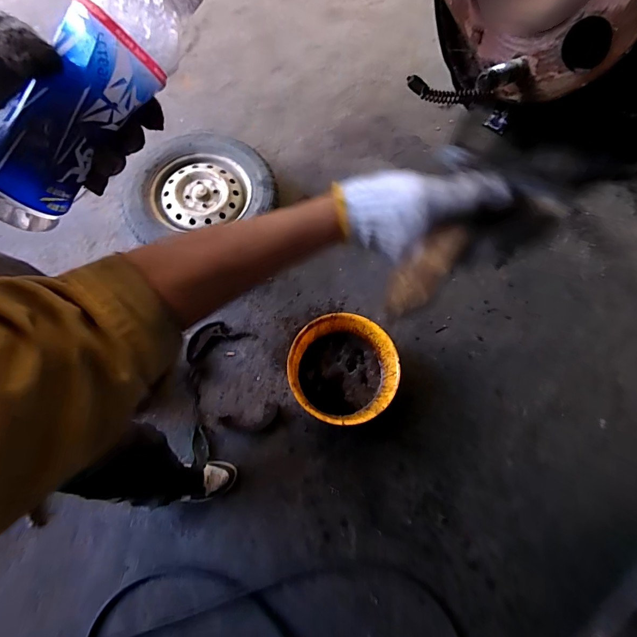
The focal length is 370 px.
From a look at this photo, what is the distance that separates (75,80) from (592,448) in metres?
1.62

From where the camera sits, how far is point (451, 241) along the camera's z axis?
261mm

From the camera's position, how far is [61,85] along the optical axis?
0.800ft

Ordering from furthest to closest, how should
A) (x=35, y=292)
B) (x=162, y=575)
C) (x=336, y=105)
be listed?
(x=336, y=105), (x=162, y=575), (x=35, y=292)

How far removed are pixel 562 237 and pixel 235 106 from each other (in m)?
1.56

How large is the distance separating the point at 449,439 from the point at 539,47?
1.17 metres

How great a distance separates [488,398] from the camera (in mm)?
1267

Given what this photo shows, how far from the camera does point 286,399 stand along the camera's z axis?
1.24 m

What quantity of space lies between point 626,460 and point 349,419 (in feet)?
3.12

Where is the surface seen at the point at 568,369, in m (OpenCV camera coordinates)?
(0.894, 0.185, 1.318)

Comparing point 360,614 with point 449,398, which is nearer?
point 360,614

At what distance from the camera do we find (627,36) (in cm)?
17.9

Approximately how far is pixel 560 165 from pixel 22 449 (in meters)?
0.40

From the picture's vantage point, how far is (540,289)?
142.8 centimetres

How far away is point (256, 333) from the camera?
131.3cm

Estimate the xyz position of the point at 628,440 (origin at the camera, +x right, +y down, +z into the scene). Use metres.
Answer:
(1.061, 0.420, 1.262)

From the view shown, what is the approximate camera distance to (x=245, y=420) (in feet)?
3.93

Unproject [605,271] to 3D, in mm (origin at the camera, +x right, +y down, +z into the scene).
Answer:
(1160, -187, 1491)

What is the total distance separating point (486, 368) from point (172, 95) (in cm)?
177.1

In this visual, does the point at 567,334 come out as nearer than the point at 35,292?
No

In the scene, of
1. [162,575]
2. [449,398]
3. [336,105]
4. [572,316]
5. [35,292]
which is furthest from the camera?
[336,105]

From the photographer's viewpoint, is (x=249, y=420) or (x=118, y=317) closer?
(x=118, y=317)

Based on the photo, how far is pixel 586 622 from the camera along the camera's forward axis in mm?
1010
